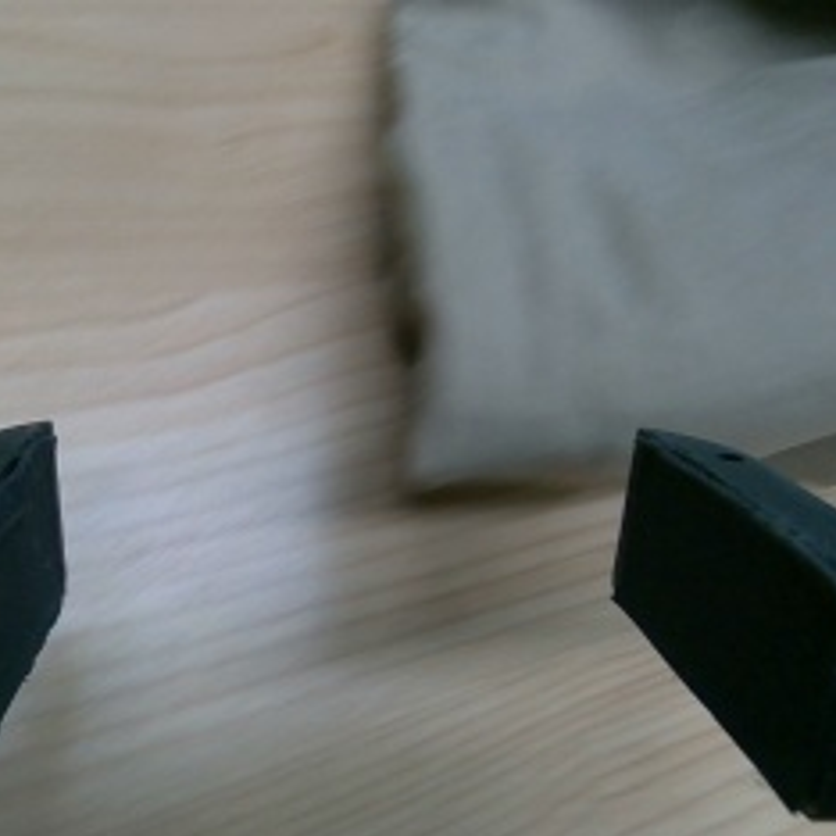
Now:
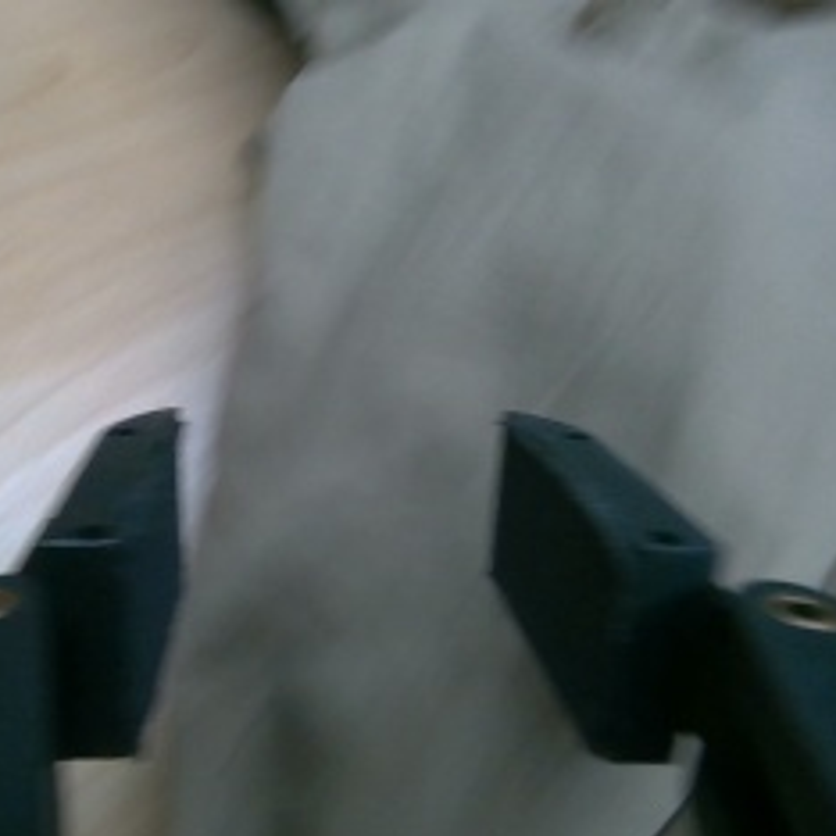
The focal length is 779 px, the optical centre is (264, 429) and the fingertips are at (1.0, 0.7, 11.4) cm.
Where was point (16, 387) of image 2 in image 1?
[261, 291]
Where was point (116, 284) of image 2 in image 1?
[368, 223]
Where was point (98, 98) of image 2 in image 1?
[360, 66]
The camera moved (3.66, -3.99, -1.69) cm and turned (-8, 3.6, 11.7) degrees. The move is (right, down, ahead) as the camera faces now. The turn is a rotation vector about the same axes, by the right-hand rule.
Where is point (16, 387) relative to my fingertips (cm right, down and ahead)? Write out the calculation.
Same point in image 1: (261, 291)
Lens distortion: small
Corrected for the turn = (261, 291) rotated by (8, -3.6, -11.7) degrees = (171, 184)
Shift in y = 184 − 387 = -203 px
Pixels from centre = 184 − 429 = -245 px
Depth = (focal length × move down − pixels from centre × move ahead) ÷ shift = (779 × (-3.99) − (-245) × (-1.69)) ÷ (-203) = (-3108.21 − 414.05) ÷ (-203) = -3522.26 ÷ (-203) = 17.4 cm
Right of the camera = (x − centre x) × depth ÷ focal length = (16 − 264) × 17.4 ÷ 779 = -5.5 cm
Down from the camera = (y − centre y) × depth ÷ focal length = (387 − 429) × 17.4 ÷ 779 = -0.9 cm
Offset = (right, down, depth) − fingertips = (-5.5, -0.9, 17.4) − (1.0, 0.7, 11.4) = (-6.5, -1.6, 6.0) cm
Between the fingers? no
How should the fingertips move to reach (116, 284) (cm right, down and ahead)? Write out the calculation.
Same point in image 1: (368, 223)
Lens distortion: small
Corrected for the turn = (368, 223) rotated by (8, -3.6, -11.7) degrees = (266, 90)
Shift in y = 90 − 284 = -194 px
Pixels from centre = 90 − 429 = -339 px
Depth = (focal length × move down − pixels from centre × move ahead) ÷ shift = (779 × (-3.99) − (-339) × (-1.69)) ÷ (-194) = (-3108.21 − 572.91) ÷ (-194) = -3681.12 ÷ (-194) = 19.0 cm
Right of the camera = (x − centre x) × depth ÷ focal length = (116 − 264) × 19.0 ÷ 779 = -3.6 cm
Down from the camera = (y − centre y) × depth ÷ focal length = (284 − 429) × 19.0 ÷ 779 = -3.5 cm
Offset = (right, down, depth) − fingertips = (-3.6, -3.5, 19.0) − (1.0, 0.7, 11.4) = (-4.6, -4.2, 7.6) cm
Between the fingers? no
